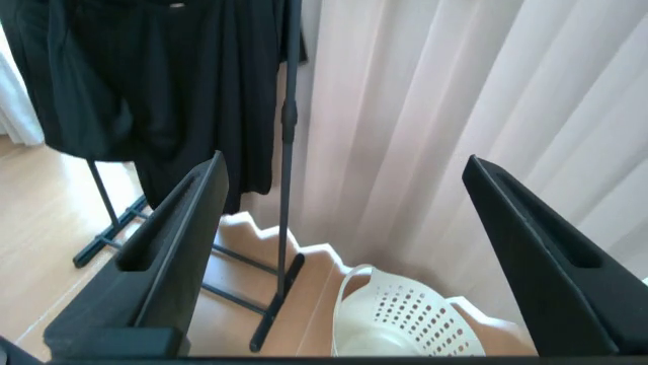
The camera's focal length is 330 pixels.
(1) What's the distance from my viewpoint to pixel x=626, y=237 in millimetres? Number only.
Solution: 840
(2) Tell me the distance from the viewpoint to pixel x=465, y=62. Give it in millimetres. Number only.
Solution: 728
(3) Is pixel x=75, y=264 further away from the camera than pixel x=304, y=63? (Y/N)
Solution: Y
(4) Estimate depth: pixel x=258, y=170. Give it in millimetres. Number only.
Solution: 972
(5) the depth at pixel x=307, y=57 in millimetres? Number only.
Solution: 844
